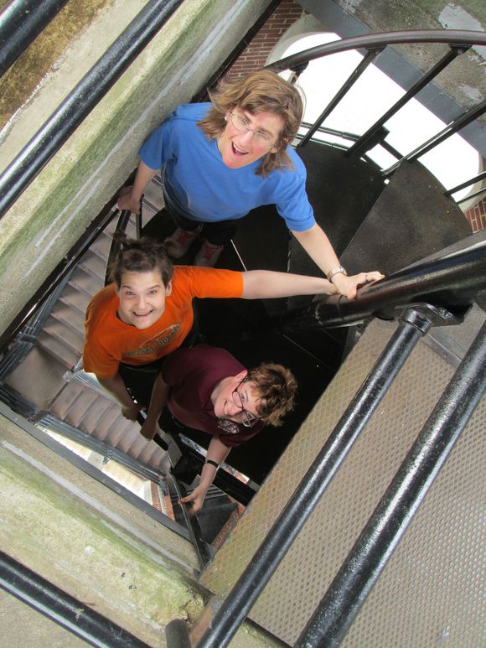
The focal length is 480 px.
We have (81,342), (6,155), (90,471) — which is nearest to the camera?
(6,155)

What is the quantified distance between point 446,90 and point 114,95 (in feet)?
9.87

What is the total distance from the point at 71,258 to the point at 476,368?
2485mm

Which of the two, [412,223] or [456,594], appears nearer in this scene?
[456,594]

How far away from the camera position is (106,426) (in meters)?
7.81

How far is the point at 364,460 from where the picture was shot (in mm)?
1716

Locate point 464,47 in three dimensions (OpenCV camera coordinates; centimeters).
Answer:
(120, -150, 261)

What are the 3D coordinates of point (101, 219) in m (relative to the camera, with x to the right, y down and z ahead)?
(-0.84, -0.63, 2.88)

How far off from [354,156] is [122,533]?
160 inches

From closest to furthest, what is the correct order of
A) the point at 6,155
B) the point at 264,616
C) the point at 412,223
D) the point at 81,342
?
the point at 6,155 → the point at 264,616 → the point at 412,223 → the point at 81,342

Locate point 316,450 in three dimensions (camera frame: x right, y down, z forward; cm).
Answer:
(27, 46, 175)

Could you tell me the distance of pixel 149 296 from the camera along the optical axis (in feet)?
6.52

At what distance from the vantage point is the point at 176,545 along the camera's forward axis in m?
1.80

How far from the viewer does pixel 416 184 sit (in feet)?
13.0

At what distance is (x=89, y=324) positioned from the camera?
221 cm

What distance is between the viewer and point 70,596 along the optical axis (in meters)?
0.75

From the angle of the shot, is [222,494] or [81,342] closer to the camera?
[222,494]

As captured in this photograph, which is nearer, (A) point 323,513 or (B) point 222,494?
(A) point 323,513

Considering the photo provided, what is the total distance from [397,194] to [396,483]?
11.4ft

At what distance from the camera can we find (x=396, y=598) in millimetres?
1603

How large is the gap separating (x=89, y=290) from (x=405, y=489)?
5.93 meters

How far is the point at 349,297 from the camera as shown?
197 cm

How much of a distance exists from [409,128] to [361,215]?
5.01 metres
